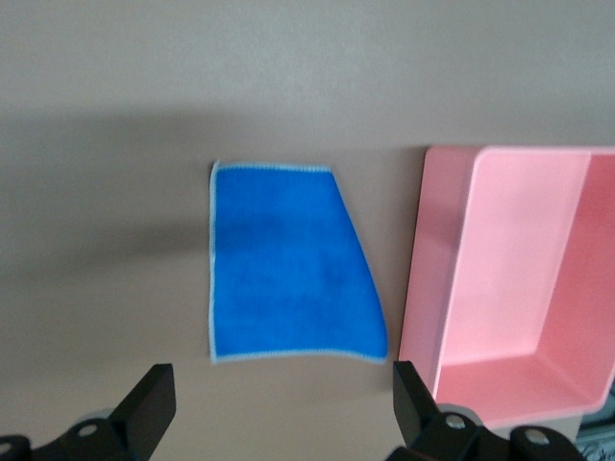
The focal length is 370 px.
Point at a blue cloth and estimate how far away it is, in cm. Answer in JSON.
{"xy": [293, 290], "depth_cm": 42.9}
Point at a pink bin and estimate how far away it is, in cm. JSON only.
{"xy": [509, 335], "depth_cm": 52.2}
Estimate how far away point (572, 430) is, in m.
0.627
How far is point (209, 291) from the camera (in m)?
0.408
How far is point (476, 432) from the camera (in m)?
0.100
